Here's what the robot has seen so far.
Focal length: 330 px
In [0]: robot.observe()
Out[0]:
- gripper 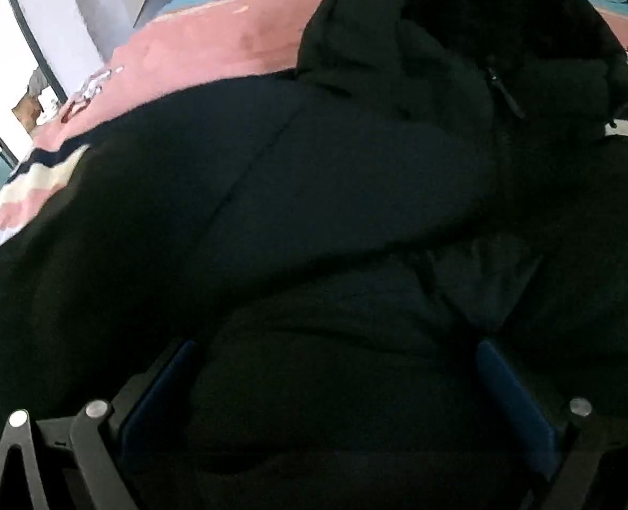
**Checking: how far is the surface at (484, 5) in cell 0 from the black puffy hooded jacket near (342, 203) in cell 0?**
~0.277 metres

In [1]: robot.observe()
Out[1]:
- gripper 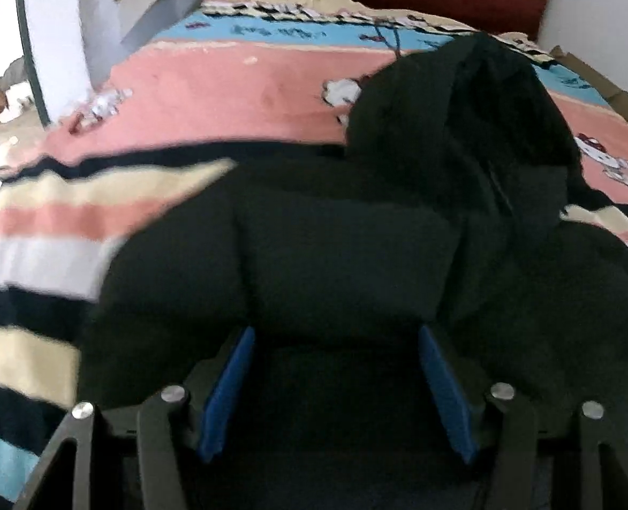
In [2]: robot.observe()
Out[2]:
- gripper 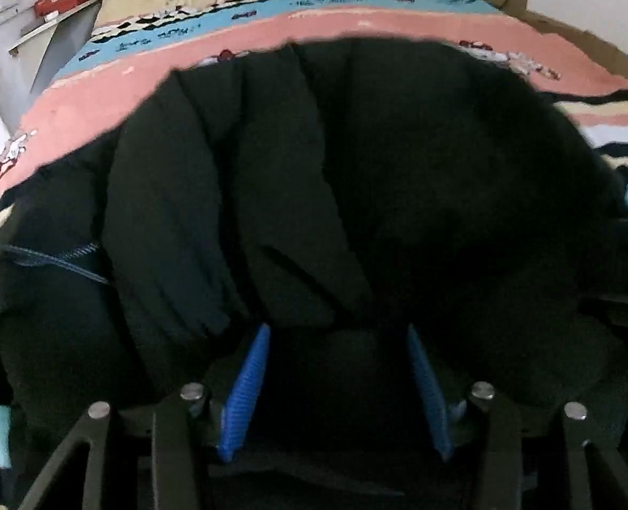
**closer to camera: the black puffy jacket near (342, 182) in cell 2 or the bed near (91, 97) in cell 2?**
Pretty sure it's the black puffy jacket.

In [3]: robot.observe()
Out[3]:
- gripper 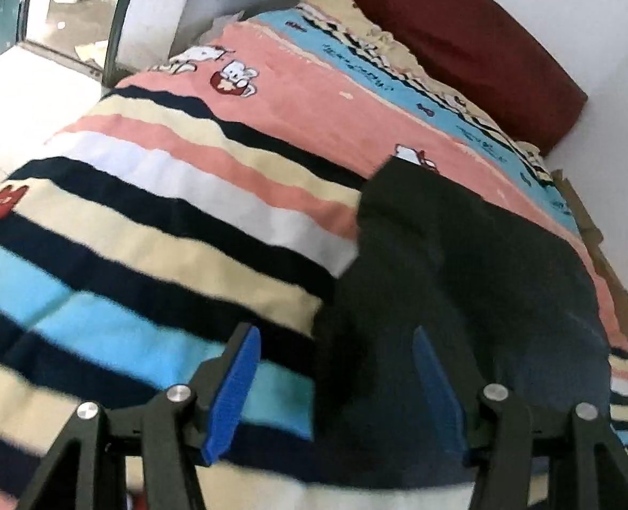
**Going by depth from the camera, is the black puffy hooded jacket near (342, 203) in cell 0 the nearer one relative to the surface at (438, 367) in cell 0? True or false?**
false

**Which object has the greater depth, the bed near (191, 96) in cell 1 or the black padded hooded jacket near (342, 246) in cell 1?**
It would be the bed.

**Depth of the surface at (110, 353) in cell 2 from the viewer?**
Maybe 0.107 metres.

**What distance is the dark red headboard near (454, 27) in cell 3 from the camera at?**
Looks like 1.131 metres.

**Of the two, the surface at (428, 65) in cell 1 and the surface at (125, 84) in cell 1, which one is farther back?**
The farther one is the surface at (125, 84) in cell 1.

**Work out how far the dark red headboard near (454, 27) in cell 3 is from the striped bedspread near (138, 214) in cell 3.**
It's about 1.537 metres.

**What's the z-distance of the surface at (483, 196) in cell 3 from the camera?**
Estimated at 0.768 metres.

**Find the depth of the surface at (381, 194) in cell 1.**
0.213 metres.

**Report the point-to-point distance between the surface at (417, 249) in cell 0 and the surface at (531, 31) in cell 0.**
It comes to 0.304 metres.

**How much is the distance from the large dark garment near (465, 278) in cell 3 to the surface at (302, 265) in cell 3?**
Roughly 0.159 metres in a straight line.

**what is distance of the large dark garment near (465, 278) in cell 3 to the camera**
Depth: 0.228 metres.

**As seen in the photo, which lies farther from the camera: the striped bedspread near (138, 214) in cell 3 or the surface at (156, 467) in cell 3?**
The farther one is the striped bedspread near (138, 214) in cell 3.

